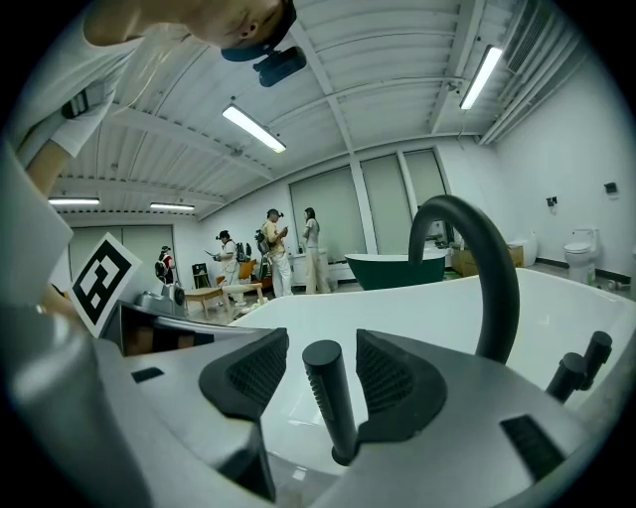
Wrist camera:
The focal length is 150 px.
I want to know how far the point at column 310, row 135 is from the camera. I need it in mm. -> 2284mm or so.
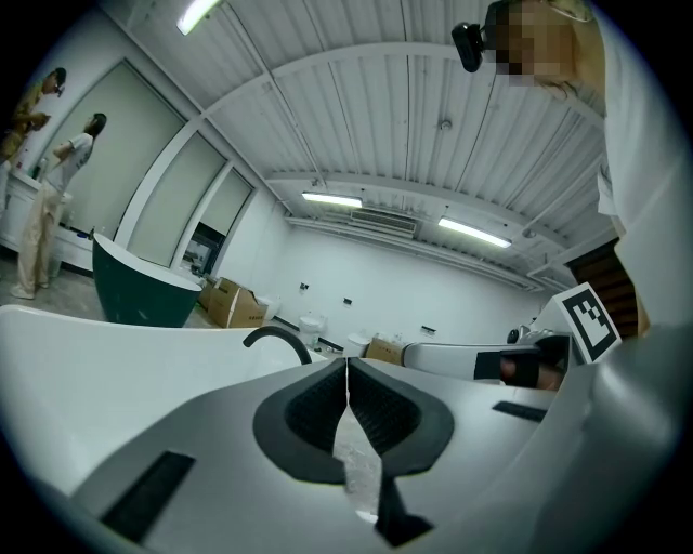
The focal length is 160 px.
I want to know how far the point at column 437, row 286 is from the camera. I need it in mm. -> 3144mm or so.
